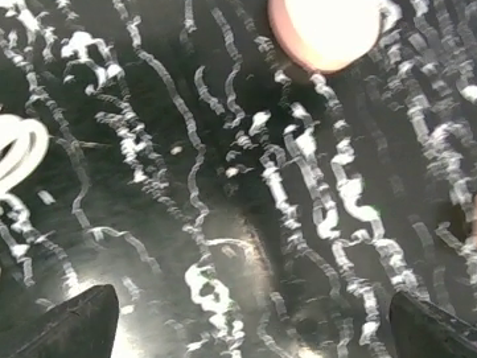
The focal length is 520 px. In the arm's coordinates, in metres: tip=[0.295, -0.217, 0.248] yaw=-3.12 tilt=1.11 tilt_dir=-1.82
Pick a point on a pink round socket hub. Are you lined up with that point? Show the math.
Pink round socket hub: at (321, 4)
Spot straight below the gripper: (95, 312)
Gap right in the picture: about 0.167 m
Gap up in the picture: about 0.267 m
Picture right, in the arm's axes = (cos(yaw), sin(yaw)) = (cos(-3.12), sin(-3.12)) = (-1.000, -0.022)
Picture up, in the arm's axes = (-sin(yaw), cos(yaw)) = (0.022, -1.000)
Move = gap right * picture right + gap up * picture up = 0.167 * (-1.000, -0.022) + 0.267 * (0.022, -1.000) = (-0.161, -0.271) m
Target = tip + move = (0.295, -0.217) + (-0.161, -0.271) = (0.134, -0.488) m
Length of the move = sqrt((-0.161)^2 + (-0.271)^2) = 0.315 m
Lined up (within 0.02 m)? 0.315 >= 0.02, so no
